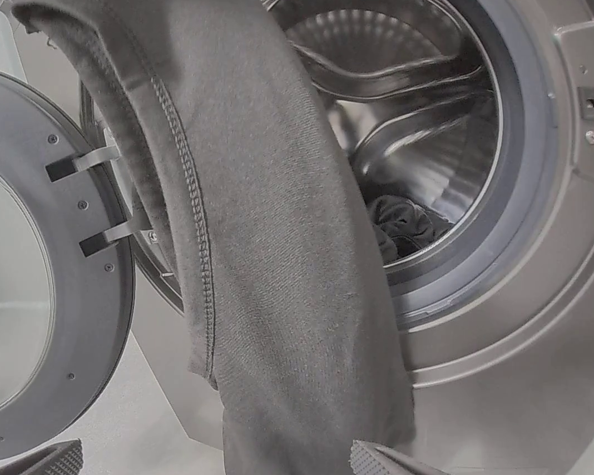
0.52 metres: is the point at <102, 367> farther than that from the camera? no
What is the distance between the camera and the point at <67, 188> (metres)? 0.206 metres
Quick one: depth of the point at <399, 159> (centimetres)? 46.7 centimetres
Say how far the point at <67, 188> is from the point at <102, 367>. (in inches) 7.4 inches
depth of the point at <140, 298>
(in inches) 12.4 inches
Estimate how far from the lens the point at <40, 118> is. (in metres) 0.187 metres
